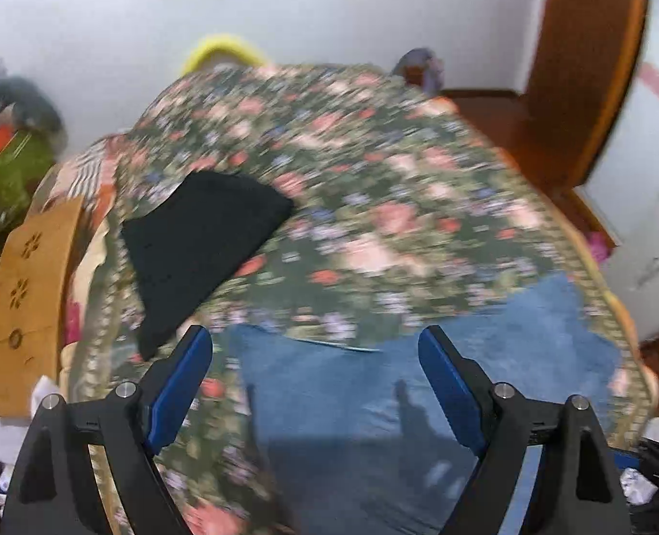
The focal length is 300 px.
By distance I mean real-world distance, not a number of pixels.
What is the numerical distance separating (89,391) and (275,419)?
9.98 inches

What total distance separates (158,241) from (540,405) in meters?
0.443

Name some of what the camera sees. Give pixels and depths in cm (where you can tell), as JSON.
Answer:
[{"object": "black garment", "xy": [198, 239], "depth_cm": 36.2}, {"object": "wooden board", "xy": [25, 296]}, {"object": "jeans", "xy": [410, 397], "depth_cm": 20.2}, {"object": "bedspread", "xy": [362, 171], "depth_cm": 41.1}]

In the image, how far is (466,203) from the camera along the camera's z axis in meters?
0.396

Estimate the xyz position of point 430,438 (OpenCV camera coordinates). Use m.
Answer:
(0.075, 0.126, 0.181)

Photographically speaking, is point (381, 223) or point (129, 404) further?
point (381, 223)

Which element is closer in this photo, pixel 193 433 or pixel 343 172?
pixel 193 433

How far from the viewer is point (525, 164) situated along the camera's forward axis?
1286 mm

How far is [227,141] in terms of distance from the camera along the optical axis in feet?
1.618

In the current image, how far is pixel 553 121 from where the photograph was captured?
4.834ft

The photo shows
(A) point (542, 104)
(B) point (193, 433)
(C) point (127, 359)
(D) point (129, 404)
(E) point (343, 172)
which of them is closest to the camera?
(D) point (129, 404)

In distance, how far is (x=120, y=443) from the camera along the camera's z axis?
1.85 inches

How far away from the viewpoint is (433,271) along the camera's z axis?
0.326m

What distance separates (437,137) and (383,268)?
11.81 inches

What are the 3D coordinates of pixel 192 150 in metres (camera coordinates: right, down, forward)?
(-0.265, -0.226, 0.498)

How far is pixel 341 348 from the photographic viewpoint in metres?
0.233

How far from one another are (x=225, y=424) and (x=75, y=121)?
1634mm

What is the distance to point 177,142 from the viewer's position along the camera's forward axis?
49.8 centimetres
